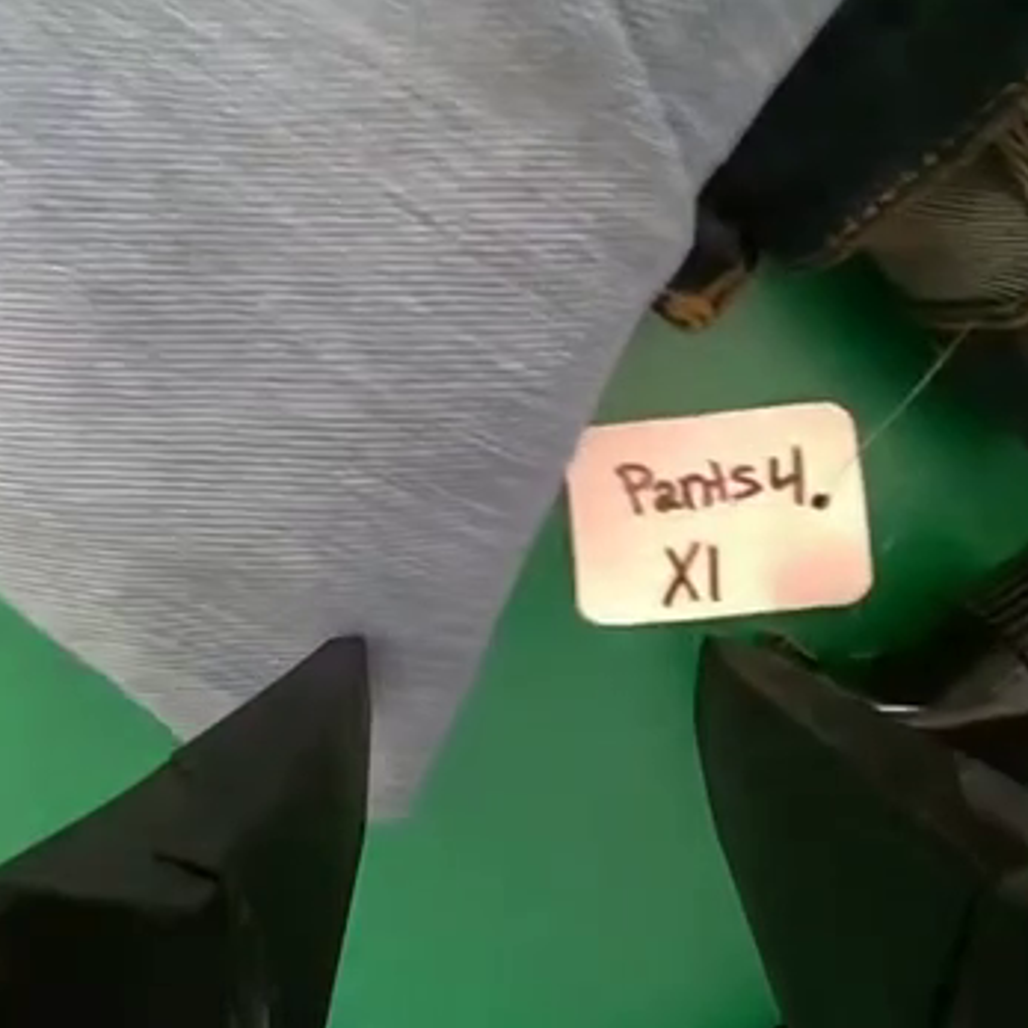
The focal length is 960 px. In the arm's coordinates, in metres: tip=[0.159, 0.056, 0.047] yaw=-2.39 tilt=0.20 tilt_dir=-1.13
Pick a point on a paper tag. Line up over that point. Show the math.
Paper tag: pixel (721, 514)
Where the gripper would land: (495, 578)
Offset right in the image ≈ 0.039 m
Offset up in the image ≈ 0.011 m
Image right, in the arm's axes = (cos(yaw), sin(yaw)) = (cos(-2.39), sin(-2.39)) = (-0.731, -0.683)
Image up, in the arm's axes = (-sin(yaw), cos(yaw)) = (0.683, -0.731)
Move = offset right × image right + offset up × image up = 0.039 × (-0.731, -0.683) + 0.011 × (0.683, -0.731) = (-0.021, -0.035) m
Target = tip + move = (0.159, 0.056) + (-0.021, -0.035) = (0.138, 0.021) m
Distance to move = √((-0.021)² + (-0.035)²) = 0.041 m
Already lined up (within 0.02 m)? 0.041 ≥ 0.02, so no
